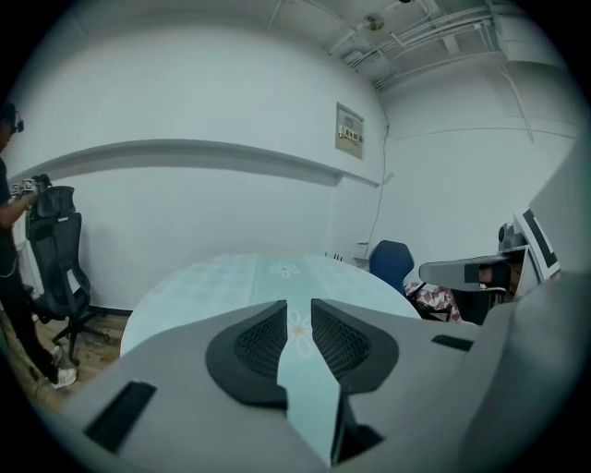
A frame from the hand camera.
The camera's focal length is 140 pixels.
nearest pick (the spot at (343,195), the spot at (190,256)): the spot at (190,256)
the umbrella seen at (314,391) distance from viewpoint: can't see any umbrella
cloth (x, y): (231,276)
